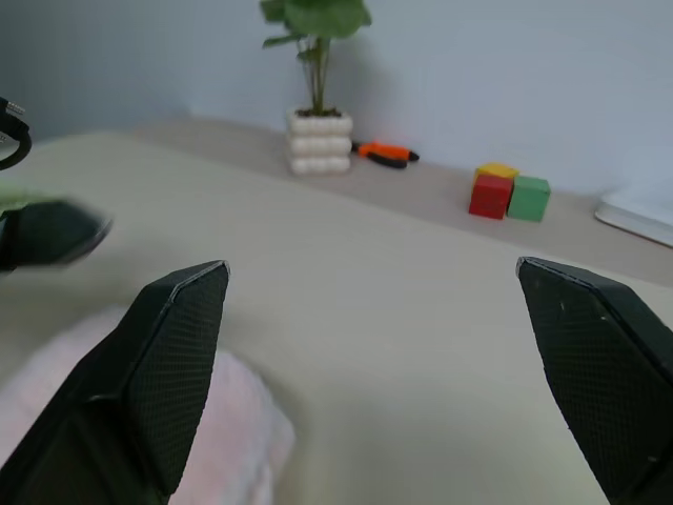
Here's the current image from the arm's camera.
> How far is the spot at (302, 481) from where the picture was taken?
19.4 centimetres
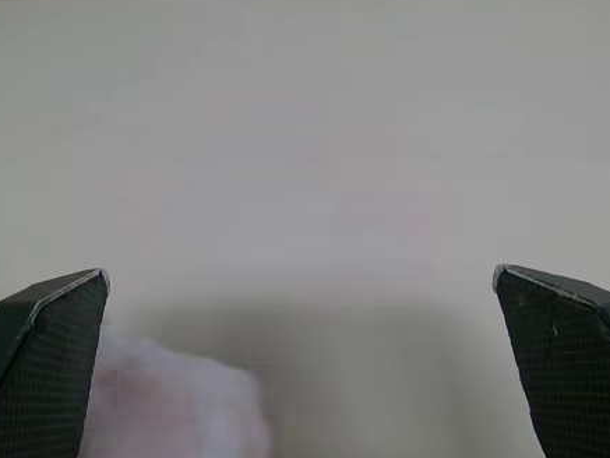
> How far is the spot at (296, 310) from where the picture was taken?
14.1 centimetres
